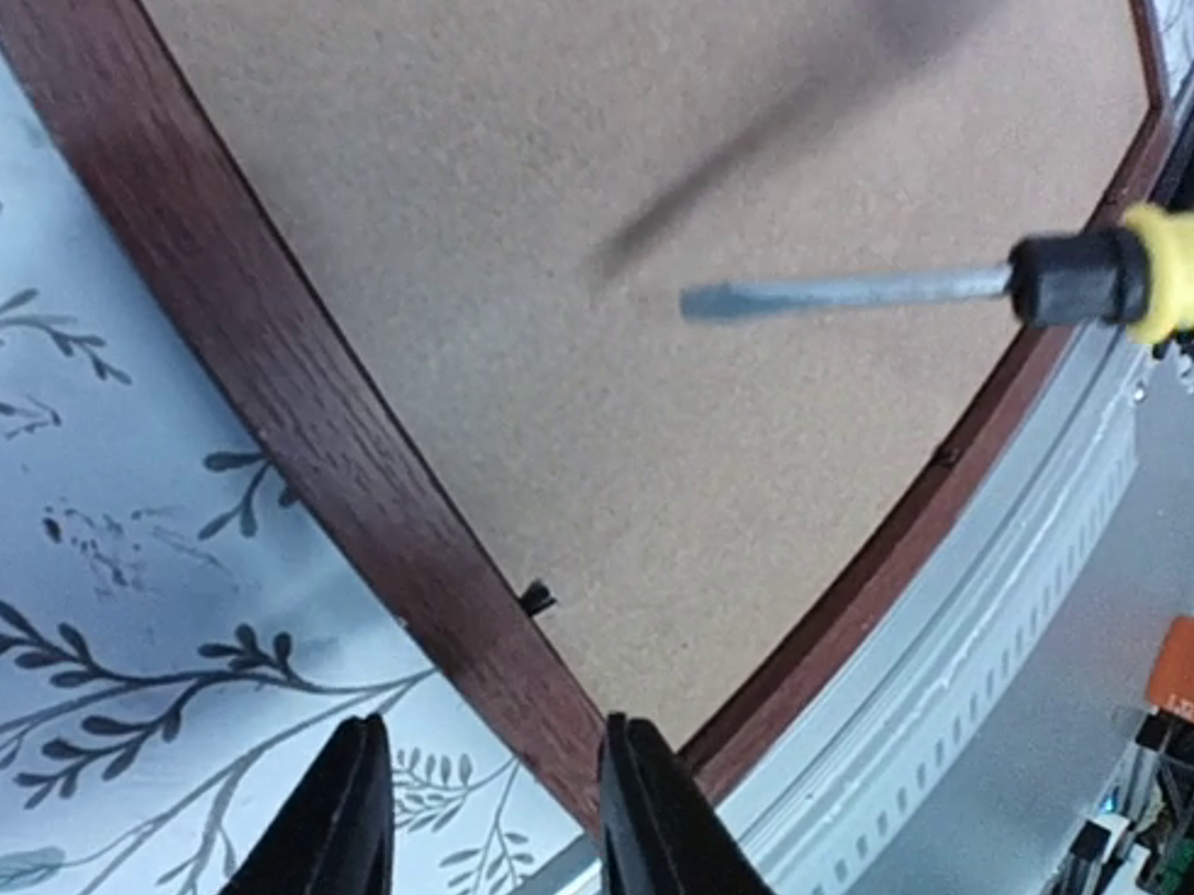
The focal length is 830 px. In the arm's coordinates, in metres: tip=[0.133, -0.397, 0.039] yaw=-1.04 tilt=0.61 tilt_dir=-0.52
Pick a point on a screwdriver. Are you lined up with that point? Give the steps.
Screwdriver: at (1165, 271)
Spot straight below the gripper: (383, 637)
Error right in the picture ≈ 0.076 m
Error up in the picture ≈ 0.061 m
Picture right, in the arm's axes = (cos(yaw), sin(yaw)) = (cos(-1.04), sin(-1.04)) = (0.506, -0.862)
Picture up, in the arm's axes = (-sin(yaw), cos(yaw)) = (0.862, 0.506)
Move = error right · picture right + error up · picture up = 0.076 · (0.506, -0.862) + 0.061 · (0.862, 0.506) = (0.091, -0.035) m
New position = tip + move = (0.133, -0.397) + (0.091, -0.035) = (0.224, -0.432) m
Length of the move = √(0.091² + (-0.035)²) = 0.097 m
Lined up (within 0.02 m)? 0.097 ≥ 0.02, so no
